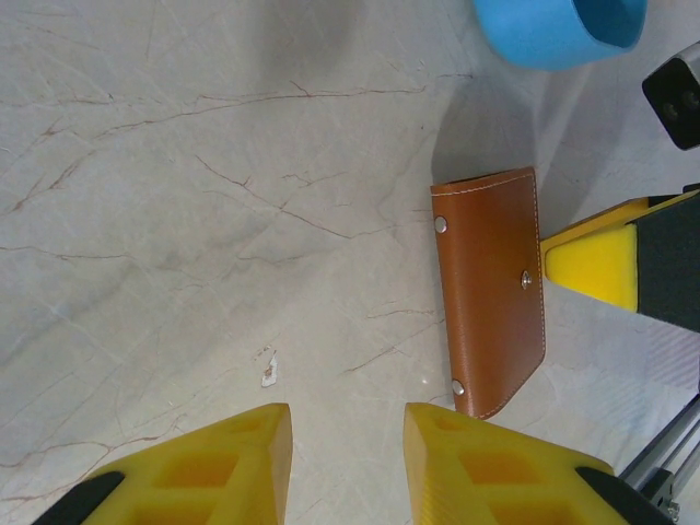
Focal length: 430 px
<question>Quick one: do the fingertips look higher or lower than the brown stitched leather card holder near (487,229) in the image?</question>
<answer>lower</answer>
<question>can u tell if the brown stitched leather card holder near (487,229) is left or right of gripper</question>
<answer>right</answer>
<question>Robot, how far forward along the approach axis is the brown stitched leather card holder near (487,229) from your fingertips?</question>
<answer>10.1 cm</answer>
